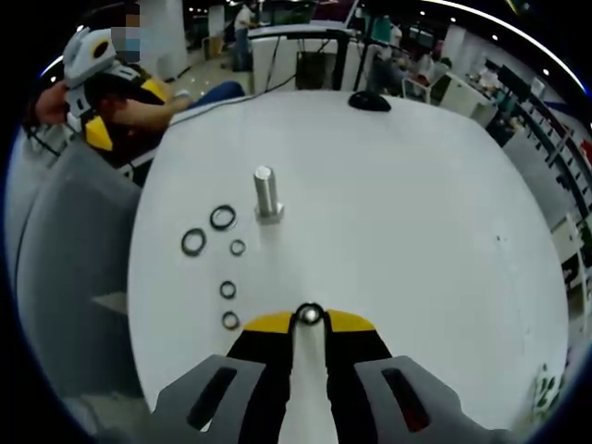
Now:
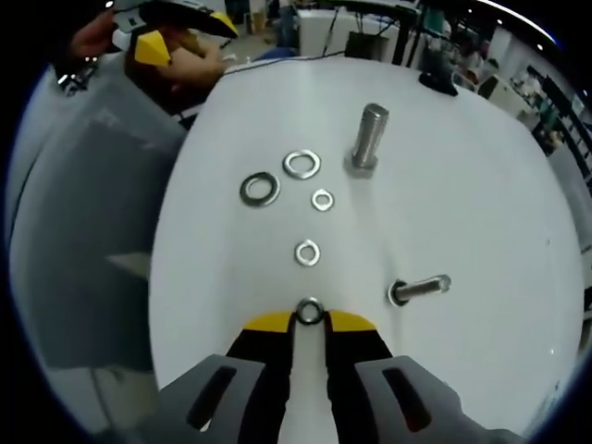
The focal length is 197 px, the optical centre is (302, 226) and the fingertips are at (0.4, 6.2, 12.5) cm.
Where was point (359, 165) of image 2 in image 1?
[266, 213]
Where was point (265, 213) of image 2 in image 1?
[199, 261]
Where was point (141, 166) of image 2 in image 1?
[110, 222]
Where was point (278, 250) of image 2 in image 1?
[210, 288]
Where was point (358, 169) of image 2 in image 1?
[265, 217]
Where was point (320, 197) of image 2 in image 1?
[236, 245]
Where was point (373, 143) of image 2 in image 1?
[272, 197]
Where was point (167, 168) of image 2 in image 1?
[130, 224]
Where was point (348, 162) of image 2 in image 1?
[257, 212]
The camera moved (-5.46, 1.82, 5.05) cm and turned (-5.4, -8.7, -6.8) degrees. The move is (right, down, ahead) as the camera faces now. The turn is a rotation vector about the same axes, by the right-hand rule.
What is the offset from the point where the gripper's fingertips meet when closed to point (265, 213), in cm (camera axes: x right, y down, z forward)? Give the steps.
Match in image 1: (199, 261)
Lens distortion: too large to triangulate
Depth ≈ 16.0 cm
Right of the camera = (x - centre x) * depth / focal length = (265 - 302) * 16.0 / 197 = -3.0 cm
Down from the camera = (y - centre y) * depth / focal length = (213 - 226) * 16.0 / 197 = -1.1 cm
From the fingertips = (right, down, depth) - fingertips = (-3.0, -1.1, 16.0) - (0.4, 6.2, 12.5) = (-3.4, -7.3, 3.5) cm
Between the fingers? no
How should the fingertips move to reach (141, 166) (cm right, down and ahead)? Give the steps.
Match in image 1: (110, 222)
Lens distortion: too large to triangulate
Depth ≈ 18.1 cm
Right of the camera ≈ -20.6 cm
Down from the camera ≈ -7.7 cm
From the fingertips = (right, down, depth) - fingertips = (-20.6, -7.7, 18.1) - (0.4, 6.2, 12.5) = (-21.0, -13.9, 5.6) cm
Between the fingers? no
